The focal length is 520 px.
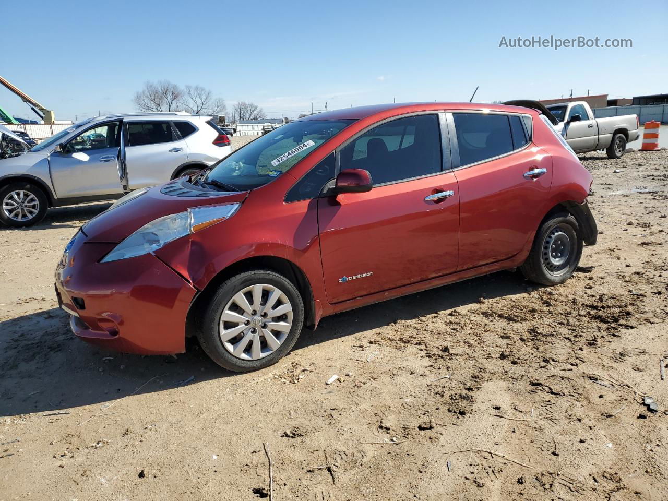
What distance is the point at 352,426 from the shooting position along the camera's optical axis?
2953 mm

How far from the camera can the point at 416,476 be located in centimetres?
254

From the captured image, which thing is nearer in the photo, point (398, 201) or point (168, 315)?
point (168, 315)

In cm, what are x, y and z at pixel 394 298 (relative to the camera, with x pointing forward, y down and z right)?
(483, 45, 57)

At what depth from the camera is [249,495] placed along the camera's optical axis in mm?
2453

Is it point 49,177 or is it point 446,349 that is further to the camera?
point 49,177

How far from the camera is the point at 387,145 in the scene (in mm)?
4086

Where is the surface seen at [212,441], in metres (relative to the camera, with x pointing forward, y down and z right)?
(2.88, 1.06, -0.67)

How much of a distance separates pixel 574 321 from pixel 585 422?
5.08 feet

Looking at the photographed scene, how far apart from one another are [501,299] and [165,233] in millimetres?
3095

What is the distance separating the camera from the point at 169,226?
341 centimetres

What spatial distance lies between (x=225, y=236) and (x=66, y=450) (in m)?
1.50

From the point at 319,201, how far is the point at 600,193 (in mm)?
8494

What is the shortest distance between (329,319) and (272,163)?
145cm

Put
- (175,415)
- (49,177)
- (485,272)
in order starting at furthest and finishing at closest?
1. (49,177)
2. (485,272)
3. (175,415)

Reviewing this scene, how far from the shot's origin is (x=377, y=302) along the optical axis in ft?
14.9

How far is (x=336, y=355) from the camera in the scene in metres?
3.83

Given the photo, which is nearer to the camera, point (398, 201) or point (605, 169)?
point (398, 201)

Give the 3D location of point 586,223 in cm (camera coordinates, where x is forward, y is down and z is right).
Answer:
(505, -27, 247)

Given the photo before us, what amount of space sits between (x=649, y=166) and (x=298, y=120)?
13023 millimetres

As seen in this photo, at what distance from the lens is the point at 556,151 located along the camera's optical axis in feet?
15.9

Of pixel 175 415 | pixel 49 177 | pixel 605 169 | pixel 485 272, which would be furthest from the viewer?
pixel 605 169

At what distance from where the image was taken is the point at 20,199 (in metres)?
8.62
